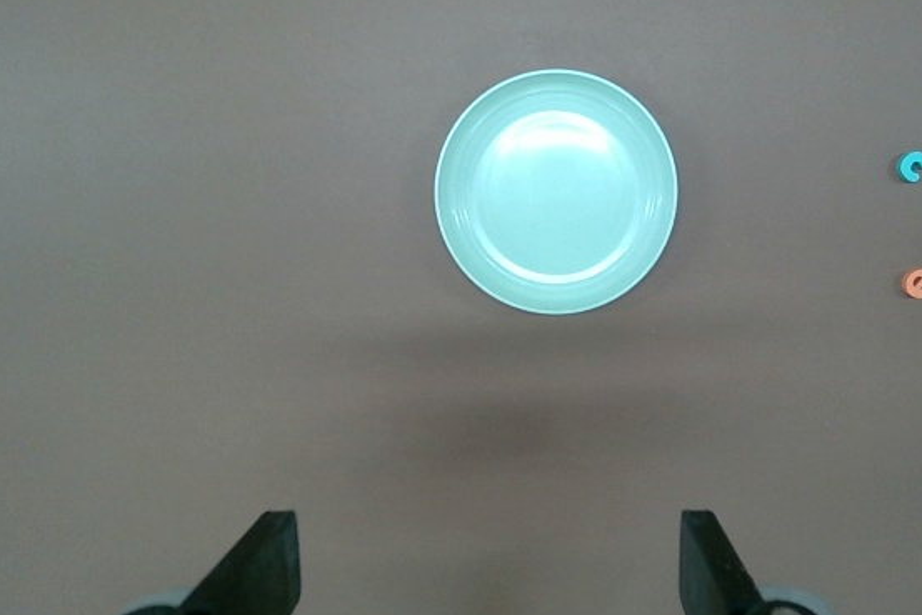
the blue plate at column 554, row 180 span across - 7.7in
